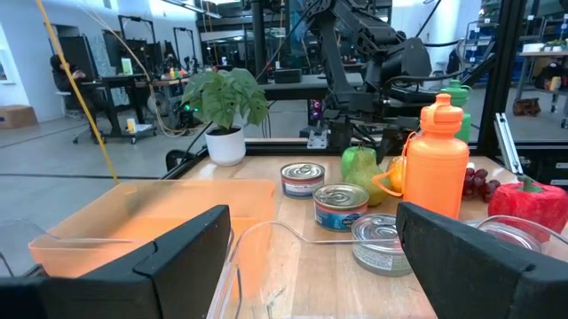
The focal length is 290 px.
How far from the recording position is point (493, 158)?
2.246 feet

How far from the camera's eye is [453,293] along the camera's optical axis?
0.076 m

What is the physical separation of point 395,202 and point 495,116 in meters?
0.390

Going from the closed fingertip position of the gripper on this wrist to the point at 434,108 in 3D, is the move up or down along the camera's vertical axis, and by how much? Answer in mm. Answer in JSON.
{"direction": "up", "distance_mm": 85}

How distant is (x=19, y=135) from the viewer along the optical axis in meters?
4.425

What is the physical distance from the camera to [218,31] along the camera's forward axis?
501.2cm

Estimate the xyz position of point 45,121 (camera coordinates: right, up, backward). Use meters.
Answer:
(-4.045, 0.682, -4.782)

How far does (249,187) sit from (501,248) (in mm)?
384

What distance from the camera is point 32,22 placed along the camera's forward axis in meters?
4.486

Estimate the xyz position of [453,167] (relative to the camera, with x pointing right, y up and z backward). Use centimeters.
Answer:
(20.4, -0.6, -34.9)

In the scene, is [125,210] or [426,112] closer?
[426,112]

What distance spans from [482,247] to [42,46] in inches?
249.60

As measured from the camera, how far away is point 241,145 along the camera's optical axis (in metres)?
0.698

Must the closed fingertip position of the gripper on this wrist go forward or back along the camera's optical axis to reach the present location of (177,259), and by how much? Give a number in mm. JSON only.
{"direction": "back", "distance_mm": 43}

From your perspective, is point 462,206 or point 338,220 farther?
point 462,206

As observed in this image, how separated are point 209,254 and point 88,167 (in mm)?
3760

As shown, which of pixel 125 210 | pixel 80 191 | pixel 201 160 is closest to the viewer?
pixel 125 210

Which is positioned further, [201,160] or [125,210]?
[201,160]

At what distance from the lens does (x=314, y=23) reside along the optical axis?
0.716 m

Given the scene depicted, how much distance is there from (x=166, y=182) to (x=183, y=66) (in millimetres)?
5121

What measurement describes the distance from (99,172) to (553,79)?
6.487 meters

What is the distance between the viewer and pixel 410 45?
486mm

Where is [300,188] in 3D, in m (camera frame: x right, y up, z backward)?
(0.025, -0.047, -0.521)

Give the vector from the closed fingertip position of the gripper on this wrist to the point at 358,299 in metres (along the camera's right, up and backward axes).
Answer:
(0.067, -0.127, -0.194)

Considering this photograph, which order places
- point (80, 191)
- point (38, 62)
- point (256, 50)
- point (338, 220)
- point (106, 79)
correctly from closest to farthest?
point (338, 220) < point (256, 50) < point (80, 191) < point (106, 79) < point (38, 62)

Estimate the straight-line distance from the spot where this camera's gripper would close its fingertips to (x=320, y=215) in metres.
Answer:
0.323

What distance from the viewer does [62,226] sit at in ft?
1.171
